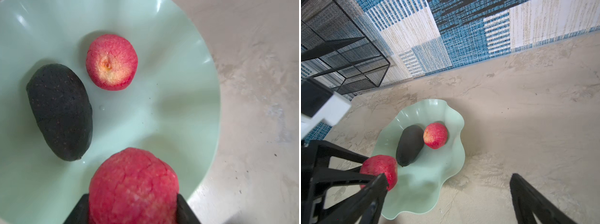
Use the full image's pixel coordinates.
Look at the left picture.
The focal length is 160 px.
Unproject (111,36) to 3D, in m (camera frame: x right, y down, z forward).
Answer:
(-0.038, -0.070, 0.157)

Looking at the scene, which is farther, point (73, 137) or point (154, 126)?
point (154, 126)

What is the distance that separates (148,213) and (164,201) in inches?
0.40

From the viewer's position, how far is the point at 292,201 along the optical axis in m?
0.253

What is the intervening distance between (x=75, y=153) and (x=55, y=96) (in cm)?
5.4

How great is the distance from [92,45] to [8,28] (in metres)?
0.072

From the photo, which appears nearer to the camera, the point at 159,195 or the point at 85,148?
the point at 159,195

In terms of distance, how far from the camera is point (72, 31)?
0.546 feet

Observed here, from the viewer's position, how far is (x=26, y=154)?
14.3cm

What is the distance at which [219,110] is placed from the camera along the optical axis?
0.158m

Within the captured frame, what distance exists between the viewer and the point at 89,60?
15.6 centimetres

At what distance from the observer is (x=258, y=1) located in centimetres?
26.7

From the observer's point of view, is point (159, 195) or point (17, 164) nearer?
point (159, 195)

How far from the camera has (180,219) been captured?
8.3 centimetres

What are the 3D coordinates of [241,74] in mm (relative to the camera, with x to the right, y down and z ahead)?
(130, -51, 249)

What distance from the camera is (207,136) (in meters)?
0.167

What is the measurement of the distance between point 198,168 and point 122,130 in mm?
93

